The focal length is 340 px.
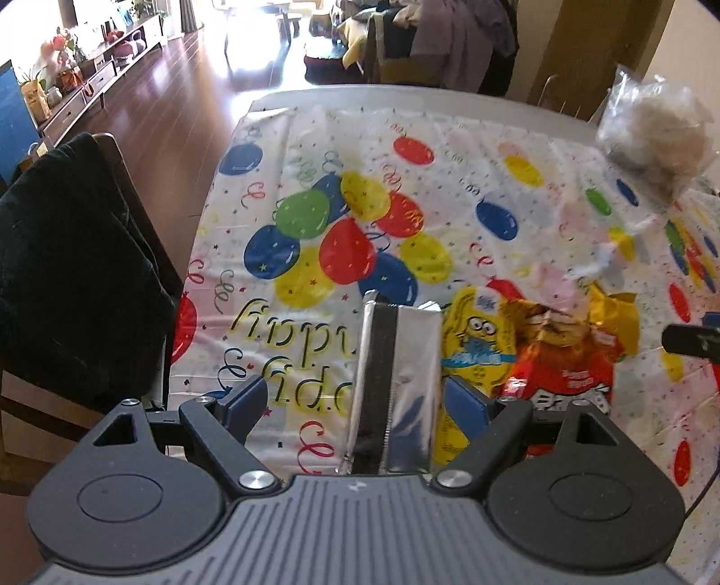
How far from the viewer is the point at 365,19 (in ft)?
4.984

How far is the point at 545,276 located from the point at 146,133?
2.338 metres

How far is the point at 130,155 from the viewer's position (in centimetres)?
155.4

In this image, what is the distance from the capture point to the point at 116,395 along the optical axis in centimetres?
36.8

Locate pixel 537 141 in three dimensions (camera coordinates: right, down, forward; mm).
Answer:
(243, -213, 371)

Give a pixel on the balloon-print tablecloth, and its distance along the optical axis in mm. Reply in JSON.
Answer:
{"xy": [315, 180], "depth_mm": 280}

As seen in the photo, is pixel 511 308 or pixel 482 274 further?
pixel 482 274

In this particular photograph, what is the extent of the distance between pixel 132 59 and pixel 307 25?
6.271 ft

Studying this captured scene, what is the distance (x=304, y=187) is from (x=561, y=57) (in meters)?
2.400

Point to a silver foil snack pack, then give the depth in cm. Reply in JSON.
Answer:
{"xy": [395, 386], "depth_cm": 17.5}

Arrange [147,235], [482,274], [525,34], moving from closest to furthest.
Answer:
[482,274] < [147,235] < [525,34]

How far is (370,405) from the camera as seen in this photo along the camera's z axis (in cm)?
16.9

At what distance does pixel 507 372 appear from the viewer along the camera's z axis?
193mm

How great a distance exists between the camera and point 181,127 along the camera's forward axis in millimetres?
1706

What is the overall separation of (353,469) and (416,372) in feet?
0.205

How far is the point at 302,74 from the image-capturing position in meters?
2.115

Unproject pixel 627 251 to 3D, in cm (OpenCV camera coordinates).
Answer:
(30.0, -5.4, 28.1)

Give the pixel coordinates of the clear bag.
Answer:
(656, 130)

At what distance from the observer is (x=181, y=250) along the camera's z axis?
1225mm

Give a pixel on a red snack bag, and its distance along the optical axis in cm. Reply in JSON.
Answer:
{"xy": [566, 360], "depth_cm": 17.4}

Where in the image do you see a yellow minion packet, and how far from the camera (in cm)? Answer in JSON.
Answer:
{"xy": [476, 341], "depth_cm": 20.4}

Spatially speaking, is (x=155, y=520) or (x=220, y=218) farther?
(x=220, y=218)
